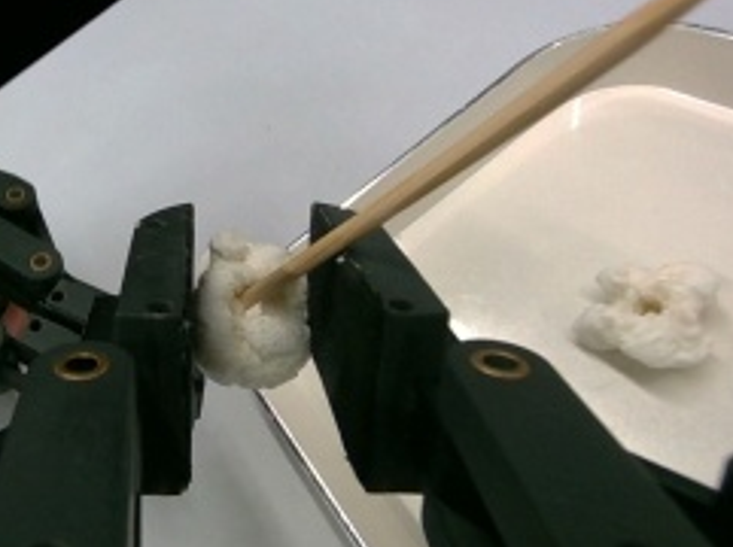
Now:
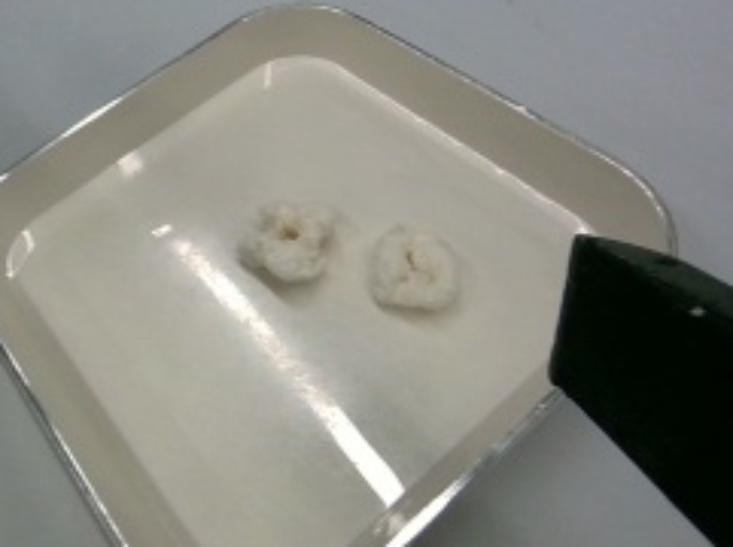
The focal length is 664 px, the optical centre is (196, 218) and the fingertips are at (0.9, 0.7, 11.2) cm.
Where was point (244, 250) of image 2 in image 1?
[586, 329]
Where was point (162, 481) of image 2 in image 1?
out of view
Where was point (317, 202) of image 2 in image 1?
[684, 262]
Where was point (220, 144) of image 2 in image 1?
[522, 203]
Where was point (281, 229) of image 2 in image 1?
[635, 300]
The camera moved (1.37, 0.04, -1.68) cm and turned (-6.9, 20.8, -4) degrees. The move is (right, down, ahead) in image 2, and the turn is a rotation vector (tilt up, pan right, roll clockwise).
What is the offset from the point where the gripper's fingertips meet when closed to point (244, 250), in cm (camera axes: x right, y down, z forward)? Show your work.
In image 1: (586, 329)
Lens distortion: small
Corrected for the turn = (586, 329) rotated by (6.9, -20.8, 4) degrees = (301, 254)
Disparity in x = 301 - 244 = 57 px
Pixels from centre = 301 - 196 = 105 px
Depth = (focal length × move right - pixels from centre × move ahead) / disparity = (664 × 1.37 - 105 × (-1.68)) / 57 = (909.68 - (-176.4)) / 57 = 1086.08 / 57 = 19.1 cm
Right of the camera = (x - centre x) × depth / focal length = (244 - 196) × 19.1 / 664 = 1.4 cm
Down from the camera = (y - centre y) × depth / focal length = (250 - 218) × 19.1 / 664 = 0.9 cm
Offset = (right, down, depth) - fingertips = (1.4, 0.9, 19.1) - (0.9, 0.7, 11.2) = (0.5, 0.2, 7.9) cm
Between the fingers? no
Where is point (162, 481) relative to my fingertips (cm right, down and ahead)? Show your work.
In image 1: out of view, so can't triangulate
Depth by eye ≈ 15.8 cm
Right of the camera = (x - centre x) × depth / focal length = (162 - 196) × 15.8 / 664 = -0.8 cm
Down from the camera = (y - centre y) × depth / focal length = (481 - 218) × 15.8 / 664 = 6.3 cm
Offset = (right, down, depth) - fingertips = (-0.8, 6.3, 15.8) - (0.9, 0.7, 11.2) = (-1.7, 5.6, 4.6) cm
Between the fingers? no
